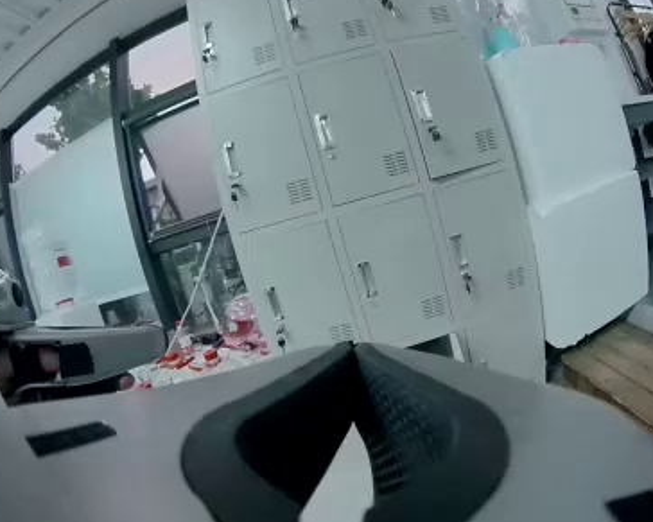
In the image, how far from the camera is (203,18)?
741 millimetres

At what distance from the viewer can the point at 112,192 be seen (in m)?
1.795

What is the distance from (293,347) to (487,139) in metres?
0.979

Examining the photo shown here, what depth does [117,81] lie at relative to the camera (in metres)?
1.572

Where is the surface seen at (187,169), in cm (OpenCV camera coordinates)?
(-97.7, -59.8, 170.7)

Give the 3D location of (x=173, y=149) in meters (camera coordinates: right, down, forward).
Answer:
(-1.108, -0.742, 1.690)

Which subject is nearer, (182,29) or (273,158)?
(273,158)

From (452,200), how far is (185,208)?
66.85 inches

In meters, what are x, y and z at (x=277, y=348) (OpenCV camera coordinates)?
(-0.172, 0.309, 0.956)

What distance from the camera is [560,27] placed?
819 mm

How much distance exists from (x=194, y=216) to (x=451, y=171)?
5.364ft

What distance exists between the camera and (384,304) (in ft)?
2.937

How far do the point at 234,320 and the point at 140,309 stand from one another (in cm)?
91.5

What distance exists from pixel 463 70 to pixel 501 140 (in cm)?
28.2

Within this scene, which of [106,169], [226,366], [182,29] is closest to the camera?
[226,366]

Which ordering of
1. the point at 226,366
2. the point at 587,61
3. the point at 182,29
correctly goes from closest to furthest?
the point at 587,61 < the point at 226,366 < the point at 182,29

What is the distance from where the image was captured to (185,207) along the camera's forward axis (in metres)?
1.762

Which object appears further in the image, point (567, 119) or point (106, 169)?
point (106, 169)

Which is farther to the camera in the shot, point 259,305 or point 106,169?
point 106,169

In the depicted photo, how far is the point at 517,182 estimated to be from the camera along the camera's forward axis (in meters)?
0.778

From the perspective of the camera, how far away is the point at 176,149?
1.686 metres

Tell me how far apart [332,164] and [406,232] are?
32.4cm

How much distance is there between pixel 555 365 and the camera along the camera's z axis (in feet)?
2.992
